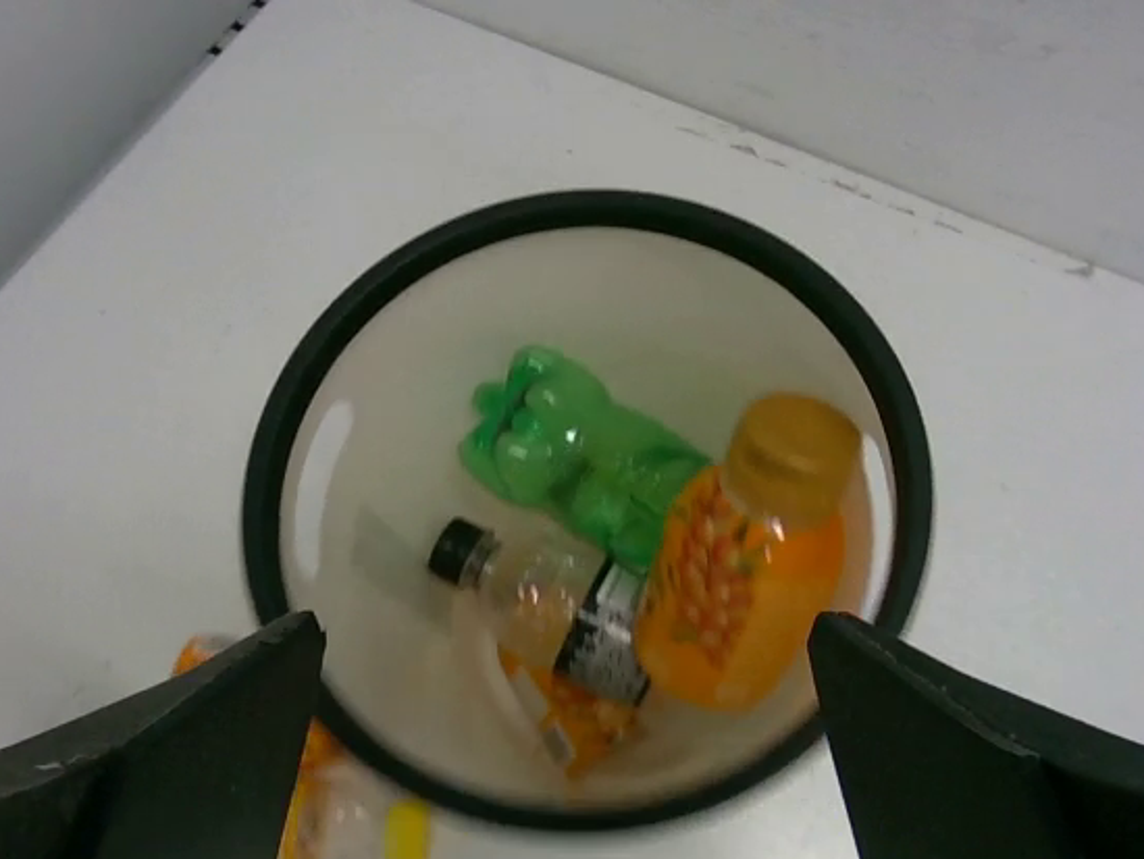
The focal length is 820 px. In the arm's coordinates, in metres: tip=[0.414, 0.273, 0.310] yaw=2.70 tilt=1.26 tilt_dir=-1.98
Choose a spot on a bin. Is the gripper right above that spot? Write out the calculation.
Bin: pixel (585, 204)
Going straight down, the gripper lands at: (633, 782)
Gap right in the picture ≈ 0.002 m
Gap up in the picture ≈ 0.151 m
Picture right, in the arm's axes = (cos(yaw), sin(yaw)) = (cos(2.70), sin(2.70)) = (-0.904, 0.427)
Picture up, in the arm's axes = (-sin(yaw), cos(yaw)) = (-0.427, -0.904)
Move = gap right · picture right + gap up · picture up = 0.002 · (-0.904, 0.427) + 0.151 · (-0.427, -0.904) = (-0.066, -0.136) m
Goal = tip + move = (0.414, 0.273) + (-0.066, -0.136) = (0.348, 0.137) m
Distance to move = √((-0.066)² + (-0.136)²) = 0.151 m
Lined up (within 0.02 m)? 0.151 ≥ 0.02, so no
